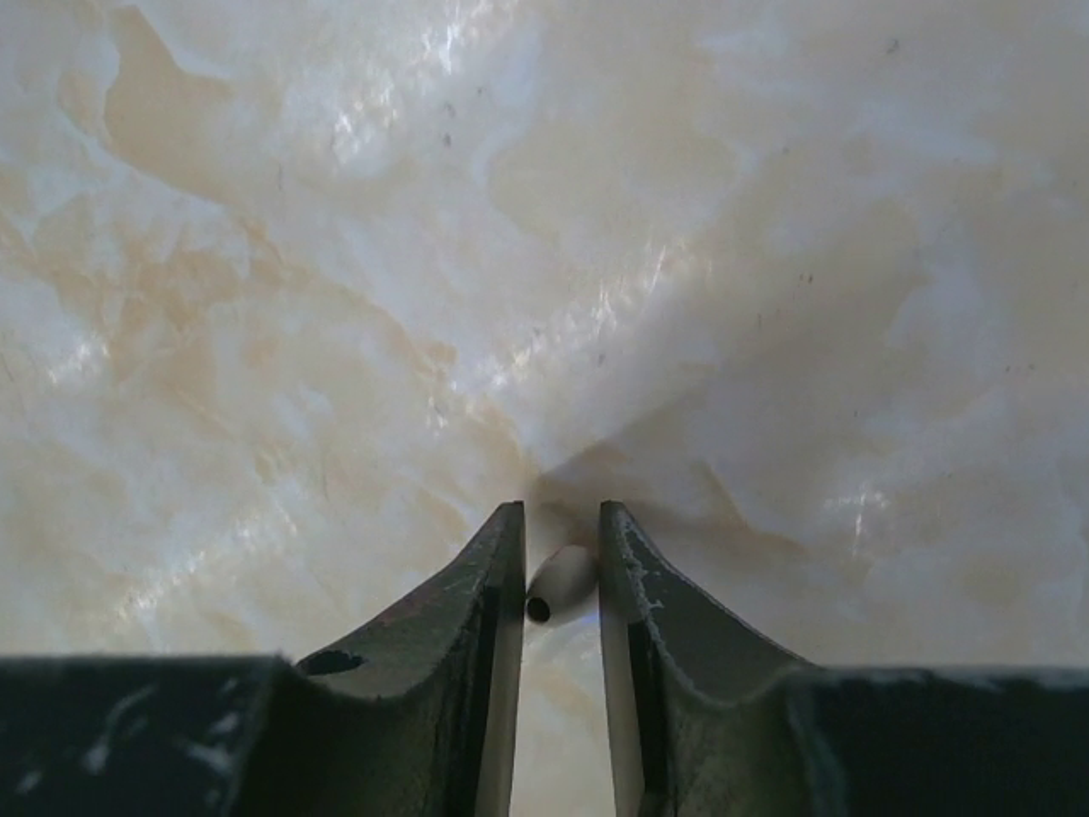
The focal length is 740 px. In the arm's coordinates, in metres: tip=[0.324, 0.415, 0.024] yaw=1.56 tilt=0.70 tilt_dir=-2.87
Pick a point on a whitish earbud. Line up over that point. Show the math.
Whitish earbud: at (564, 579)
Where the gripper would land: (568, 507)
Error right in the image ≈ 0.002 m
Error up in the image ≈ -0.011 m
Image right, in the arm's axes = (cos(yaw), sin(yaw)) = (cos(1.56), sin(1.56)) = (0.011, 1.000)
Image up, in the arm's axes = (-sin(yaw), cos(yaw)) = (-1.000, 0.011)
Move = error right × image right + error up × image up = 0.002 × (0.011, 1.000) + (-0.011) × (-1.000, 0.011) = (0.011, 0.002) m
Target = tip + move = (0.324, 0.415) + (0.011, 0.002) = (0.335, 0.417) m
Length of the move = √(0.011² + 0.002²) = 0.011 m
Already lined up (within 0.02 m)? 0.011 < 0.02, so yes
